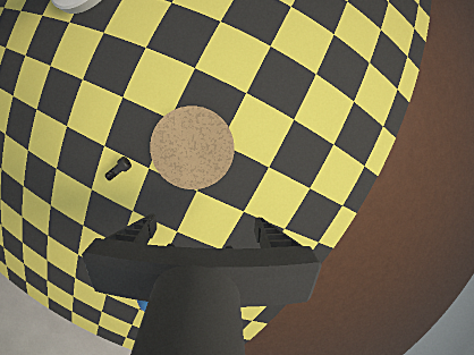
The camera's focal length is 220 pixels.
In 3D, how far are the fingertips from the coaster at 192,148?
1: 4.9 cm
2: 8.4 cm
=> 2: 8.4 cm
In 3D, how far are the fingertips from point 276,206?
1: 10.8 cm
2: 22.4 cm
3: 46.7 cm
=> 1: 10.8 cm
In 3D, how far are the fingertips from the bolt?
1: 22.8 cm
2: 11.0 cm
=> 2: 11.0 cm
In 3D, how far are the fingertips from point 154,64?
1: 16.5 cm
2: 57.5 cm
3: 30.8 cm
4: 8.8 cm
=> 1: 16.5 cm
